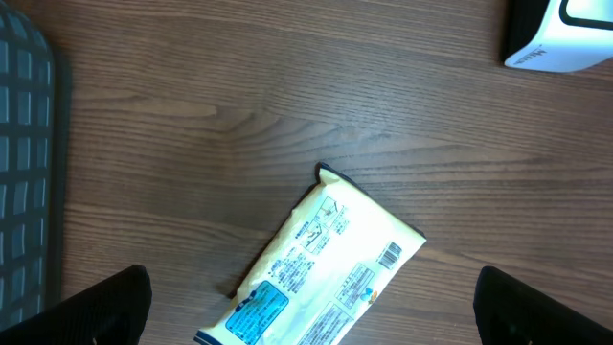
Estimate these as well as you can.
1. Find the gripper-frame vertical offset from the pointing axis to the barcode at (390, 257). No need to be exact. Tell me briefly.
It's 0.14 m down in the gripper's frame.
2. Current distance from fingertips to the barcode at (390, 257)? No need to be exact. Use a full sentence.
Measured from the fingertips, the barcode at (390, 257) is 0.23 m away.
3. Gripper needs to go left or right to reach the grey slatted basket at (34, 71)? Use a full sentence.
With respect to the fingers, the grey slatted basket at (34, 71) is located on the left.
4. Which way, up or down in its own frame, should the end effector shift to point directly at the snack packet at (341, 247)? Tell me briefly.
It's down in the gripper's frame.
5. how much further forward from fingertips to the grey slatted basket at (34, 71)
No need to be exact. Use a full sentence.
Looking down the gripper's axis, the fingertips are behind the grey slatted basket at (34, 71) by 0.19 m.
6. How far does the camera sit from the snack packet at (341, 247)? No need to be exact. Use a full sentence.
Seen from the camera, the snack packet at (341, 247) lies at a depth of 0.32 m.
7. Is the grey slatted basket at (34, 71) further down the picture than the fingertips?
No.
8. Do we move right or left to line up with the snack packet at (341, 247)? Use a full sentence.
To reach the snack packet at (341, 247), the hand has to go right.
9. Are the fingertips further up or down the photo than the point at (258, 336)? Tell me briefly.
In the photo, the fingertips appear further up.
